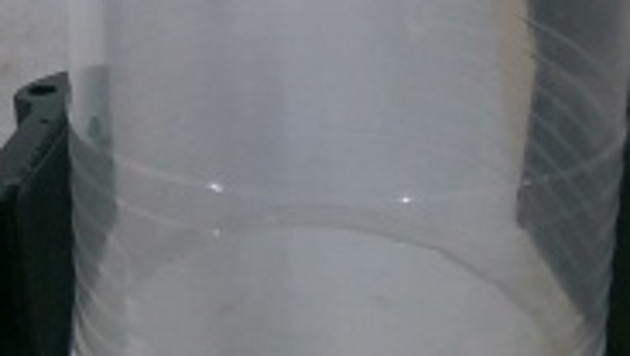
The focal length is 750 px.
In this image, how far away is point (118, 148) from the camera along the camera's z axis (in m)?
0.068

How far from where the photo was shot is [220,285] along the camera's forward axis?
6.8 centimetres

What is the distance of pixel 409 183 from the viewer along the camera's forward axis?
0.068 metres

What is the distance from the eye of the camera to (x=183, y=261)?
0.069m

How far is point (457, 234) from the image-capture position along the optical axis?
0.070 meters

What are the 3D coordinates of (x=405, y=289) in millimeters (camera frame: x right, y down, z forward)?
(8, 10, 70)

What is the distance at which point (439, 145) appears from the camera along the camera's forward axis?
0.068 meters

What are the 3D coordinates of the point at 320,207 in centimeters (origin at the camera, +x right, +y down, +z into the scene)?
(0.0, 0.3, 6.8)

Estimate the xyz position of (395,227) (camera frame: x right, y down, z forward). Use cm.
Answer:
(0.7, 0.4, 6.9)

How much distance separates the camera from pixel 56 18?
21.0cm

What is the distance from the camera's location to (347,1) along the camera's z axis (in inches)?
2.43

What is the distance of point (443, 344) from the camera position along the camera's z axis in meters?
0.071
